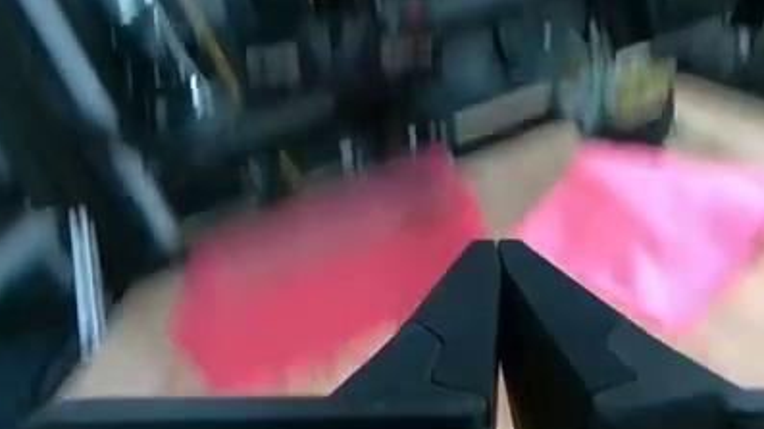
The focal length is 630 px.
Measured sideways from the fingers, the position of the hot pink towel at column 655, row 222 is 14.5 cm to the right.
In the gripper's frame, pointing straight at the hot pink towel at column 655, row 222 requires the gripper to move down.
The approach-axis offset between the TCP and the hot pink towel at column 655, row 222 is 31.5 cm.
